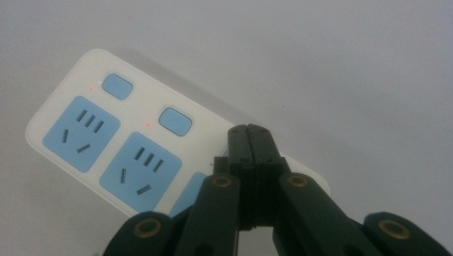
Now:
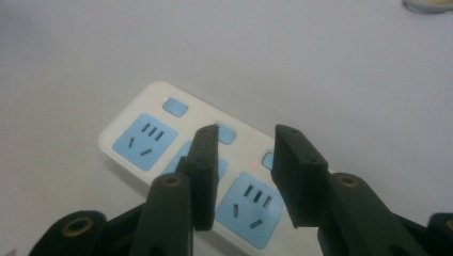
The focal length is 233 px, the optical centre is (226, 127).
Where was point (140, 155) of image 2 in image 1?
[77, 152]
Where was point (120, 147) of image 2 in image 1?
[52, 143]
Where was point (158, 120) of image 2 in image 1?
[96, 104]
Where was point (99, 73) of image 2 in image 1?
[30, 31]
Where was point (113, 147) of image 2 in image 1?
[44, 143]
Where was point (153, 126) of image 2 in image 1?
[90, 113]
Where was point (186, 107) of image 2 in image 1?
[131, 85]
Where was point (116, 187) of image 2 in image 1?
[65, 179]
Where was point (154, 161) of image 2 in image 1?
[93, 160]
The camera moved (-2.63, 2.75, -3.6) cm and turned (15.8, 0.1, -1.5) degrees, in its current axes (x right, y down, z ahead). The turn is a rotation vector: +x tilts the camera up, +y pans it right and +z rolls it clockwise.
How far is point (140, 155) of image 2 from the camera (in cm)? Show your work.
In image 1: (77, 152)
Lens distortion: small
With the camera's turn undone = (77, 152) rotated by (-15.8, -0.1, 1.5) degrees = (65, 216)
Parallax in x = 65 - 140 = -75 px
Pixels from centre = 65 - 226 = -161 px
Depth = (focal length * move right - pixels from centre * move ahead) / parallax = (233 * (-2.63) - (-161) * (-3.6)) / (-75) = (-612.79 - 579.6) / (-75) = -1192.39 / (-75) = 15.9 cm
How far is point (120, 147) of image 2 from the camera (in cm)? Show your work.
In image 1: (52, 143)
Lens distortion: small
With the camera's turn undone = (52, 143) rotated by (-15.8, -0.1, 1.5) degrees = (40, 206)
Parallax in x = 40 - 120 = -80 px
Pixels from centre = 40 - 226 = -186 px
Depth = (focal length * move right - pixels from centre * move ahead) / parallax = (233 * (-2.63) - (-186) * (-3.6)) / (-80) = (-612.79 - 669.6) / (-80) = -1282.39 / (-80) = 16.0 cm
